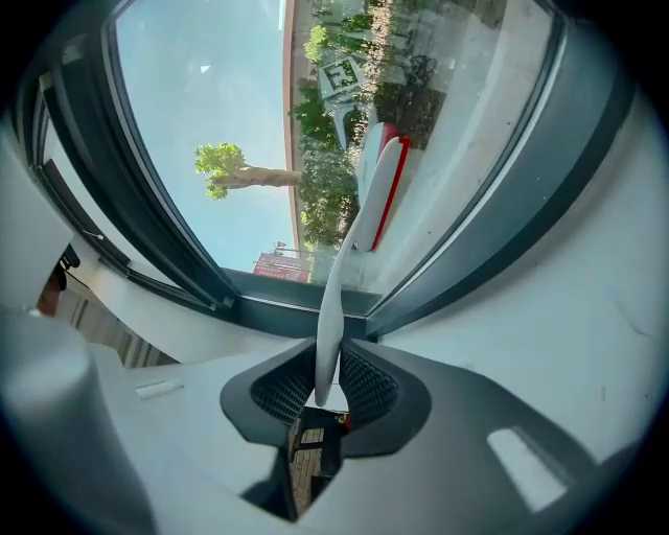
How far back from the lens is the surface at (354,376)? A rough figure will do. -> 8 centimetres
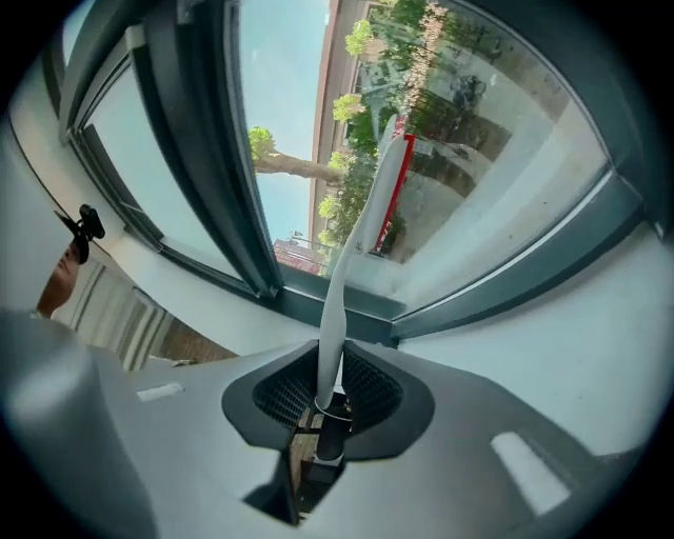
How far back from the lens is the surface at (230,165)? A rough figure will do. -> 23 centimetres
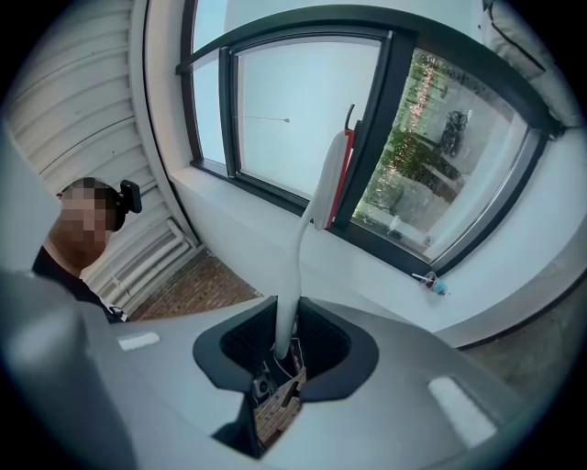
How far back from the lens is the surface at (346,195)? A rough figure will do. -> 63 centimetres
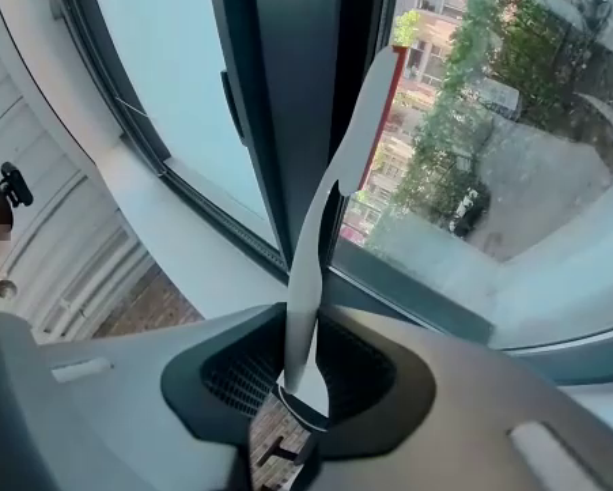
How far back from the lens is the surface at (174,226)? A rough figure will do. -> 76 centimetres
